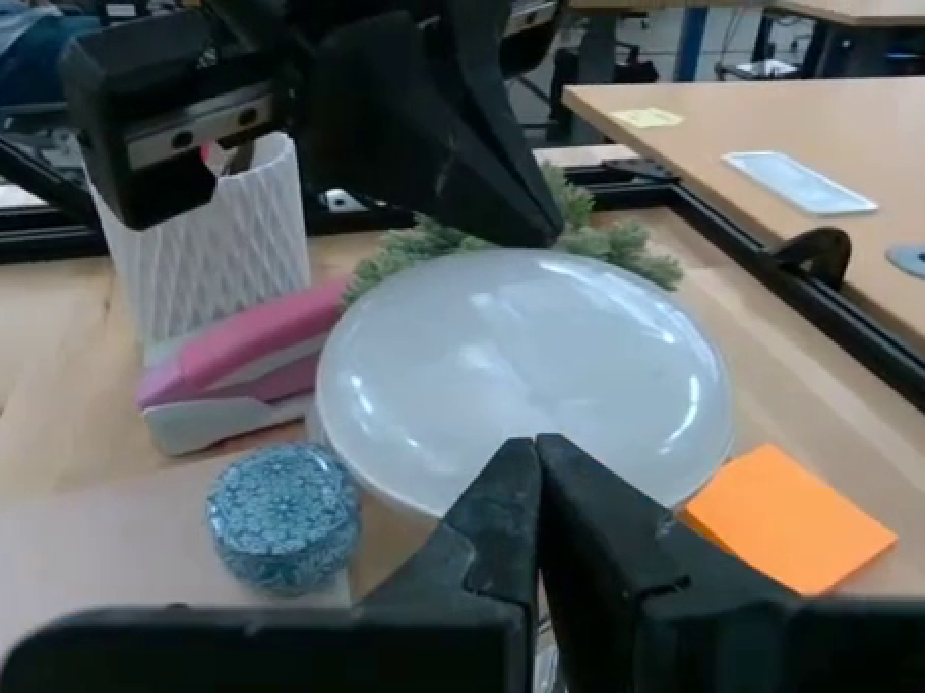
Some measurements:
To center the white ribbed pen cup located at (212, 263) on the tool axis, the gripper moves 6 inches left and 1 inch down.
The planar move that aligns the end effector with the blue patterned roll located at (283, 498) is 4 inches left and 4 inches down.
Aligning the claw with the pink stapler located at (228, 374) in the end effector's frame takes 5 inches left and 3 inches down.
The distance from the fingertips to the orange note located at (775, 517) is 10 inches.
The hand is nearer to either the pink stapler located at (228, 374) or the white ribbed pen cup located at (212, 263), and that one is the pink stapler.
